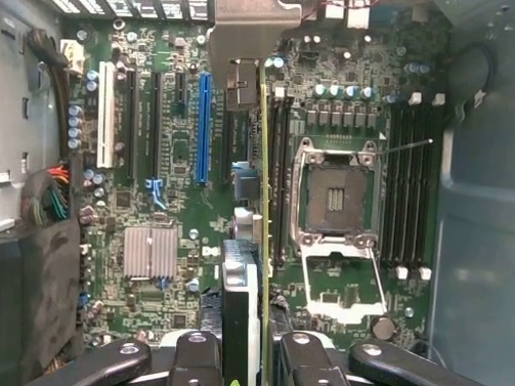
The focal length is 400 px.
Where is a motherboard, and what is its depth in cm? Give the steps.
Position in the image: (174, 161)
Edges: (81, 191), (437, 174)
Span in the image = √((437 − 81)² + (191 − 174)²) = 356 px
Actual span ≈ 30.8 cm
Distance from the camera = focal length × actual span ÷ span in the image = 400 × 30.8 ÷ 356 = 34.6 cm
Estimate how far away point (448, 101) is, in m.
0.340
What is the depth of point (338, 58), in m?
0.342
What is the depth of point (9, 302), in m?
0.229
